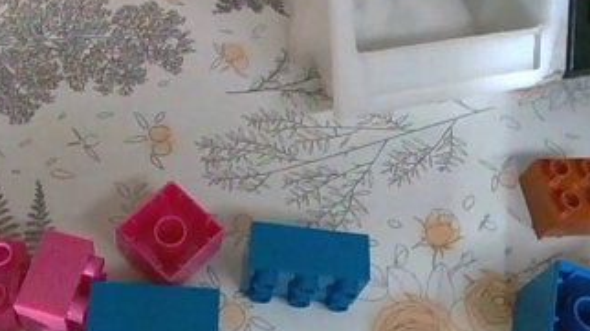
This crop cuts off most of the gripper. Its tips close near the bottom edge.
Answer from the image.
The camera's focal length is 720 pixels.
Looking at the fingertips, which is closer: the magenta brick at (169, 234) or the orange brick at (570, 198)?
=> the magenta brick
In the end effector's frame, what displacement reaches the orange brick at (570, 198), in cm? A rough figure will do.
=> right: 14 centimetres, down: 12 centimetres, forward: 19 centimetres
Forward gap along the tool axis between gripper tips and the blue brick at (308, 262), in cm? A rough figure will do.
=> 15 centimetres
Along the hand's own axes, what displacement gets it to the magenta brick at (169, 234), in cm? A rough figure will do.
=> left: 3 centimetres, down: 12 centimetres, forward: 17 centimetres
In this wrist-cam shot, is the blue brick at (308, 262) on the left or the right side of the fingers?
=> right
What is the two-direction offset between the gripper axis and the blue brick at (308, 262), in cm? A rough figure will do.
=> right: 2 centimetres, down: 12 centimetres
